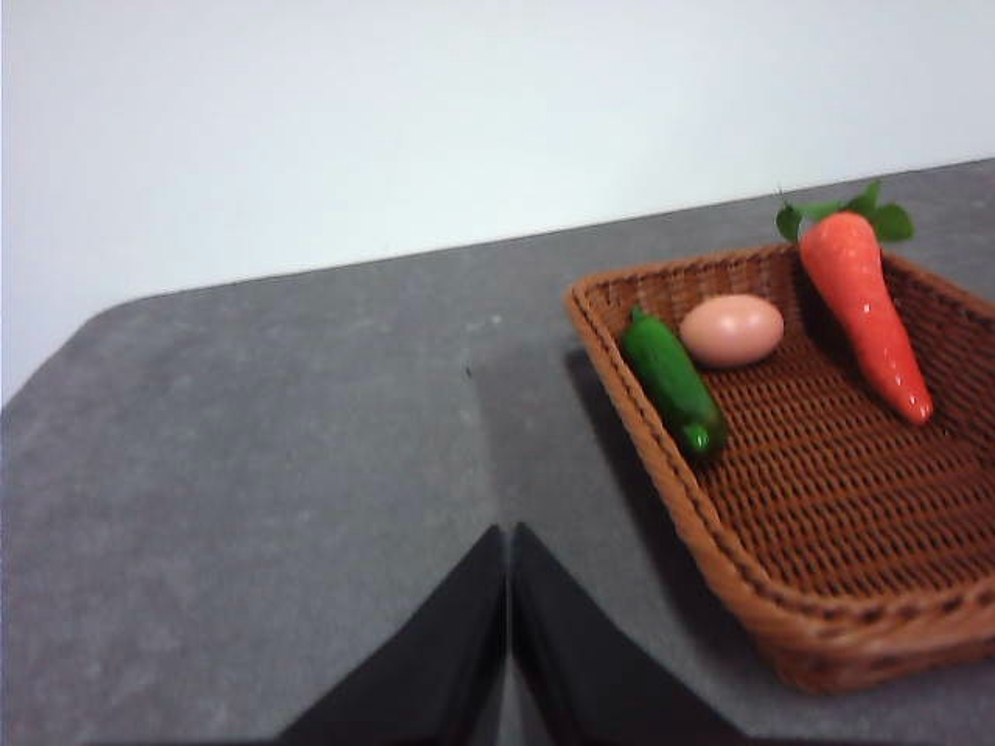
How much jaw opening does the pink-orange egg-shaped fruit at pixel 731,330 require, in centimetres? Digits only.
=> 4.1
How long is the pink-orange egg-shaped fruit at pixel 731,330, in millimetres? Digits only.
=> 58
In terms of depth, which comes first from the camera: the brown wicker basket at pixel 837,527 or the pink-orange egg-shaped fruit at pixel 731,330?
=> brown wicker basket
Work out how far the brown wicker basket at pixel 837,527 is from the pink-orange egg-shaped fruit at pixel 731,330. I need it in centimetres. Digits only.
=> 13.6
